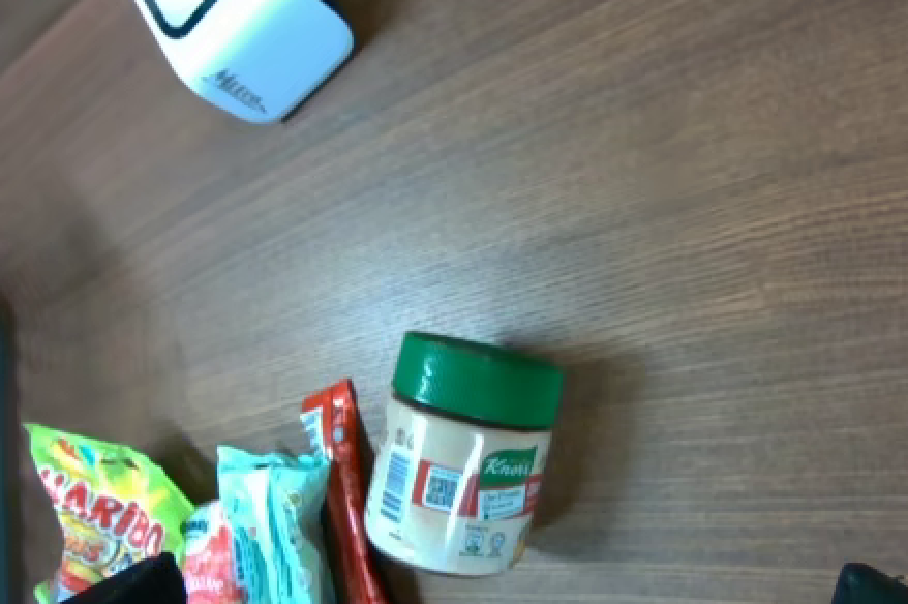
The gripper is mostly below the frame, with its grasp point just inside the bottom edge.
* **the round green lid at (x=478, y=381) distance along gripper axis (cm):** 14.1
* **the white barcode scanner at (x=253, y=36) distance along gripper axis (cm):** 30.2
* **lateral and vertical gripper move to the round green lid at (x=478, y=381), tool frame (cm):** left by 1.1 and down by 3.9
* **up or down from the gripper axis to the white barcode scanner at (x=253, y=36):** up
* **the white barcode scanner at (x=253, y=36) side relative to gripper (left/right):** left
